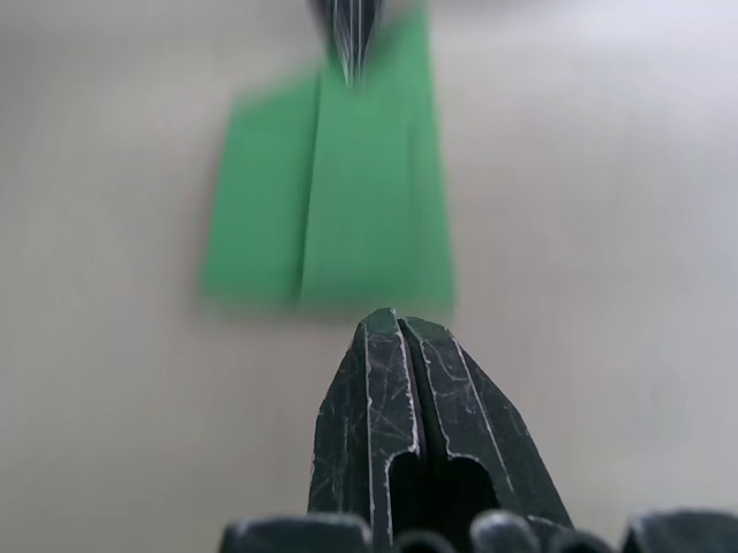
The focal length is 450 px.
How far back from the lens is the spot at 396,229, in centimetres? Approx. 12.7 centimetres
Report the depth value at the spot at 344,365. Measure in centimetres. Approx. 7.3 centimetres
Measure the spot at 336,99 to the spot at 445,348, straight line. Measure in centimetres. Approx. 10.5 centimetres
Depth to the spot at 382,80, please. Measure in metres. Approx. 0.154 metres
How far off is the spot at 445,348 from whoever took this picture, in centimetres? Approx. 7.5 centimetres
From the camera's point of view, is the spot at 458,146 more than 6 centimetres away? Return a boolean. True
